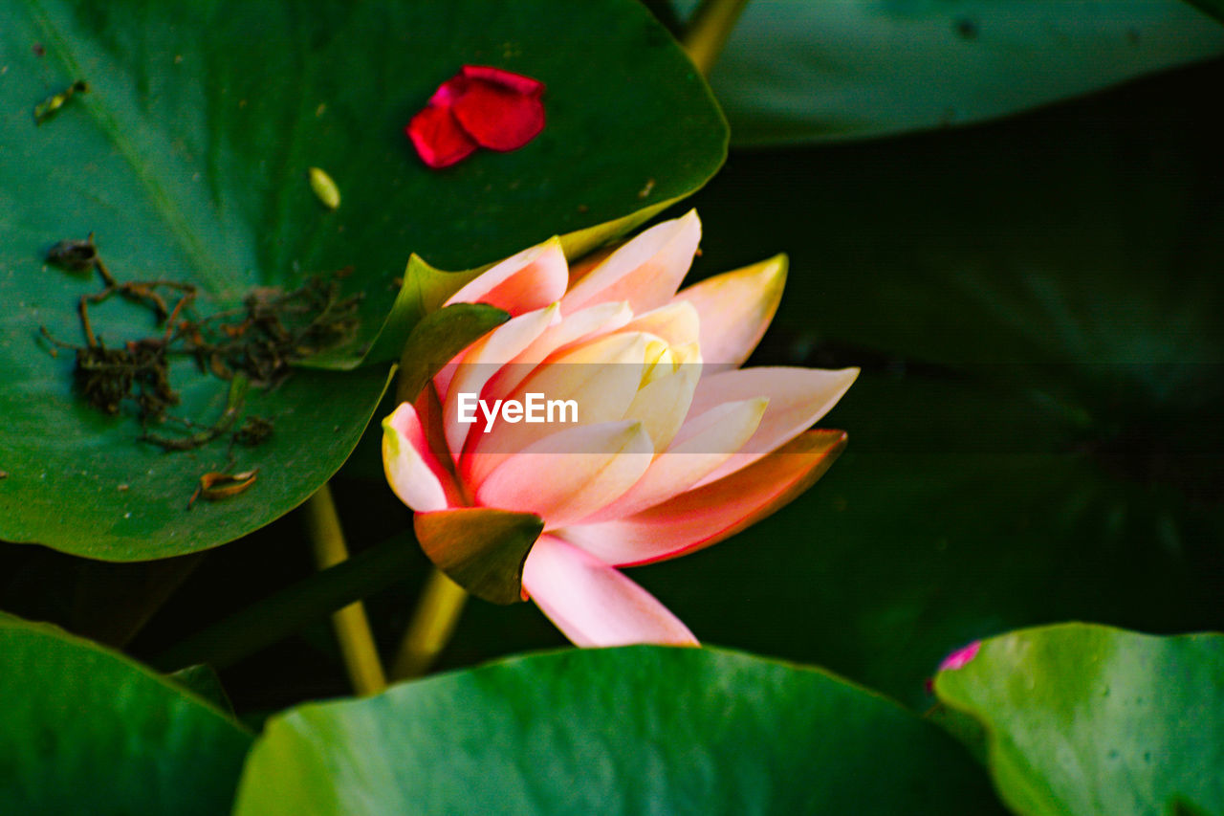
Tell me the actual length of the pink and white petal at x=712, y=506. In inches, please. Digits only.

2.5

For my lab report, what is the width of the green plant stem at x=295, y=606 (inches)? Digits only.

0.4

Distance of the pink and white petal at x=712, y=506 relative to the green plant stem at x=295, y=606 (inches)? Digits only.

3.9

